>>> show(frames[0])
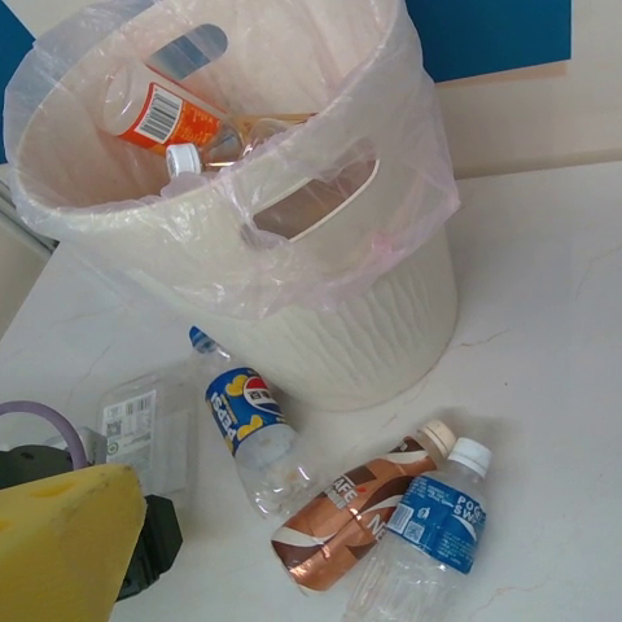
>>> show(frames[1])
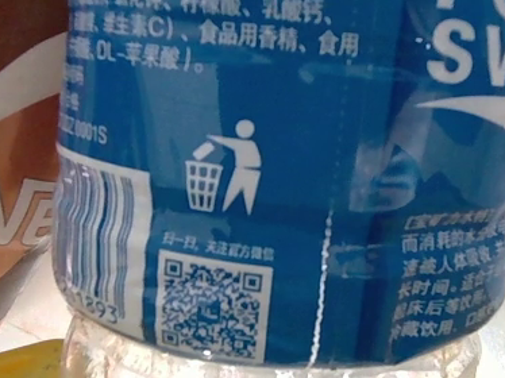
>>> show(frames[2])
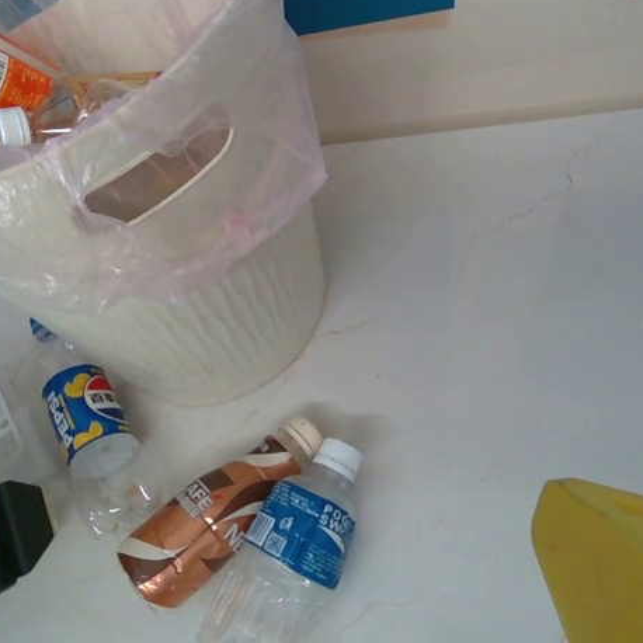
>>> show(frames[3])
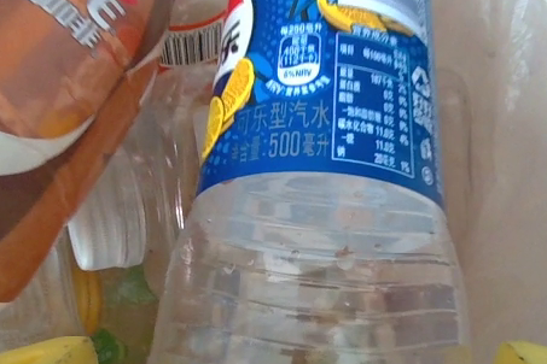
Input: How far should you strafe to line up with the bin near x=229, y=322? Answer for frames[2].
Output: 1.9 cm left
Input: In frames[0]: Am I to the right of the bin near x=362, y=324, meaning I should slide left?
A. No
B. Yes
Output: B
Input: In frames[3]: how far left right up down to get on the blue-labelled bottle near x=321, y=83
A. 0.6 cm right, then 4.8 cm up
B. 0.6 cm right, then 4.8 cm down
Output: A
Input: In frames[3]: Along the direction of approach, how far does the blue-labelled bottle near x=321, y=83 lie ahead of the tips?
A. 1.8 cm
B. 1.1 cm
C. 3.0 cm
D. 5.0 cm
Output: C
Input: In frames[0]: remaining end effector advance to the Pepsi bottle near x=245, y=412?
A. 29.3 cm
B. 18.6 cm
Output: A
